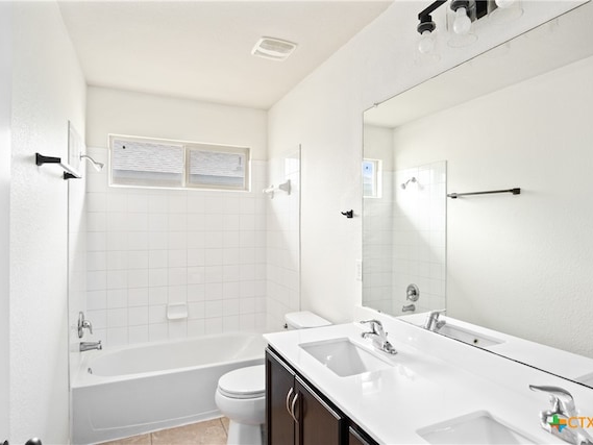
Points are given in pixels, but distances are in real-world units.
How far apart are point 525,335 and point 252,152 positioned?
294 cm

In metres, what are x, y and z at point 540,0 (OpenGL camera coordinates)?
(0.82, 0.75, -1.25)

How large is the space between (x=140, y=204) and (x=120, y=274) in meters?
0.63

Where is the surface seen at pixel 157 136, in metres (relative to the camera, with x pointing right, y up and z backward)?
(-1.24, 0.77, -3.40)

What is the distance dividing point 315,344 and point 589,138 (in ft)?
4.45

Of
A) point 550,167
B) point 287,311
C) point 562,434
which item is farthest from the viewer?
point 287,311

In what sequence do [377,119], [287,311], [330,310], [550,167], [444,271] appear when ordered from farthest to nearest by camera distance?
[287,311], [330,310], [377,119], [444,271], [550,167]

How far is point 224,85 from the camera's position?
309cm

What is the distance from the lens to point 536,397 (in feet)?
3.91

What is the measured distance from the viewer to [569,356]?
3.79 feet

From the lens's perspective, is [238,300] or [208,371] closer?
[208,371]

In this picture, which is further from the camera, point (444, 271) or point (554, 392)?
point (444, 271)

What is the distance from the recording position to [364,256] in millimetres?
2156

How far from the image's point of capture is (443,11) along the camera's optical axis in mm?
1588

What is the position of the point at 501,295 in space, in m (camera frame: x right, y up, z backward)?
(0.76, -0.27, -1.37)

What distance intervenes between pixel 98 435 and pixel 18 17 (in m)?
2.46

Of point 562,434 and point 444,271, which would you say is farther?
point 444,271

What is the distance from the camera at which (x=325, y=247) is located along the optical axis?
2.60 m

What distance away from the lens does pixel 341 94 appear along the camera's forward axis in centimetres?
240

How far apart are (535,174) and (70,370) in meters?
2.79

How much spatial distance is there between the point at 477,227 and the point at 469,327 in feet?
1.32

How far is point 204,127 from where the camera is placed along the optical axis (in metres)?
3.54

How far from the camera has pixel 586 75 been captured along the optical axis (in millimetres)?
1101
